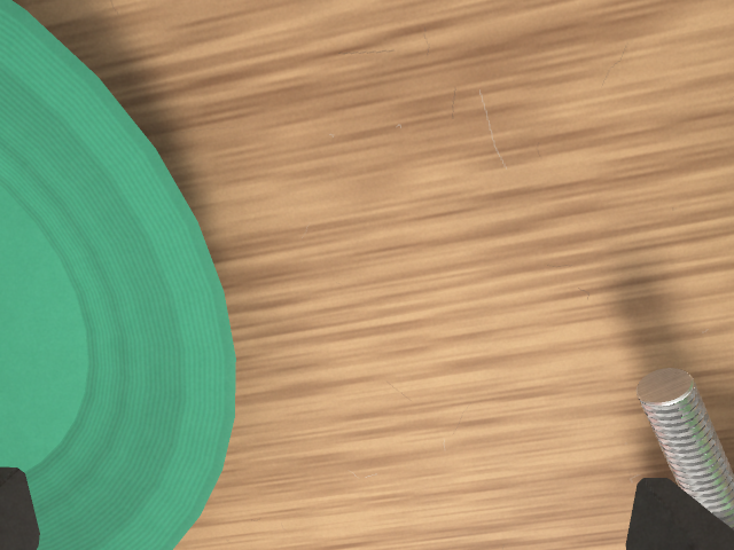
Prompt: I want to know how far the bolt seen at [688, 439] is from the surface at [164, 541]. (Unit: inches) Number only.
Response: 6.6

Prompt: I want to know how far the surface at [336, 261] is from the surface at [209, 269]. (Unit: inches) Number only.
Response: 1.5

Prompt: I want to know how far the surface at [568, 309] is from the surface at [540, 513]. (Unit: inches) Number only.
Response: 3.2

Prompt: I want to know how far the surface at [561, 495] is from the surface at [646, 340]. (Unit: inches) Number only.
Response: 2.5

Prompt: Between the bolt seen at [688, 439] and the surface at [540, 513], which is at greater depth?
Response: surface at [540, 513]

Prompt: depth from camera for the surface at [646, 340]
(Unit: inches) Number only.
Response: 7.5

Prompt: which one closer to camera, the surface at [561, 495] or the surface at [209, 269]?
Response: surface at [209, 269]

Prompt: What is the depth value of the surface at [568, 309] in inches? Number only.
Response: 7.4

